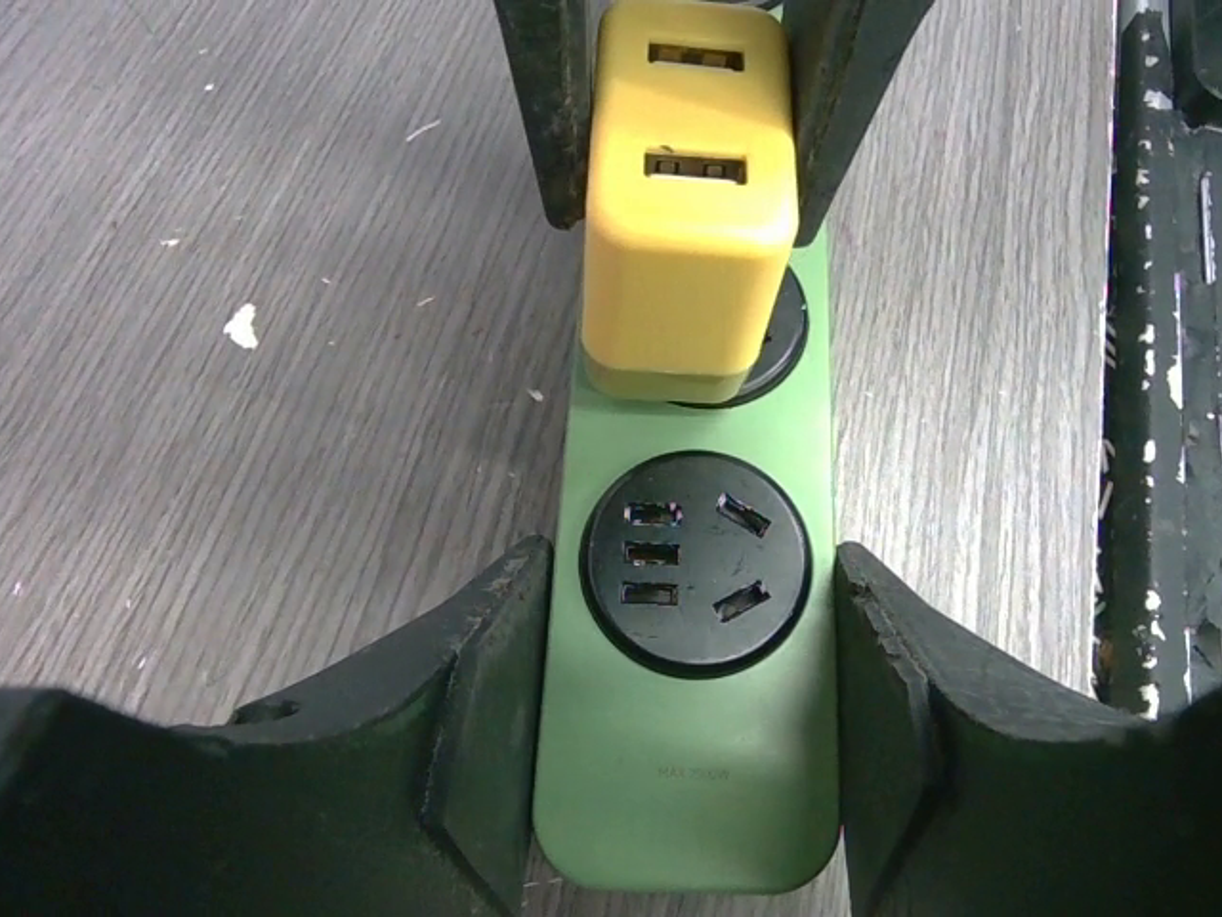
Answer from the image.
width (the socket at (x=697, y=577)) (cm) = 3.5
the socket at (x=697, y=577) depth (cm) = 12.7
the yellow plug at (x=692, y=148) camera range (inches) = 3.9
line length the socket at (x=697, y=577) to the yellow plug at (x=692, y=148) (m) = 0.062
